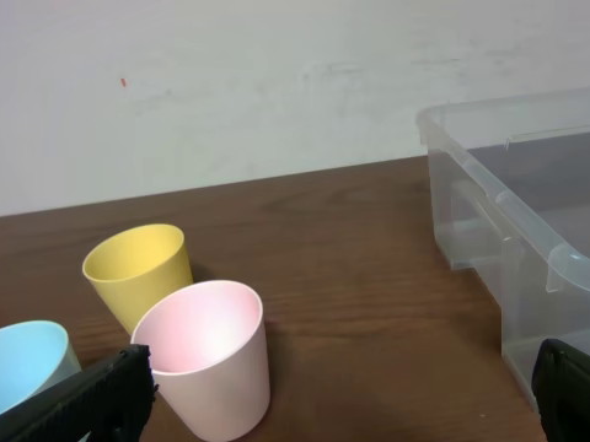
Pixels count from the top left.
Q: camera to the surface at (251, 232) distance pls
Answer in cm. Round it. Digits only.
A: 50
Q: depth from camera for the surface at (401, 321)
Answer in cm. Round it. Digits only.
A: 33
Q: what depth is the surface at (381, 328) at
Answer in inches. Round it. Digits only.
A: 13
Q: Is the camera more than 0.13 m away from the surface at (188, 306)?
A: Yes
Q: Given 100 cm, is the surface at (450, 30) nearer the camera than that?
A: Yes
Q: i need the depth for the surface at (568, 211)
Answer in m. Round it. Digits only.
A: 0.41
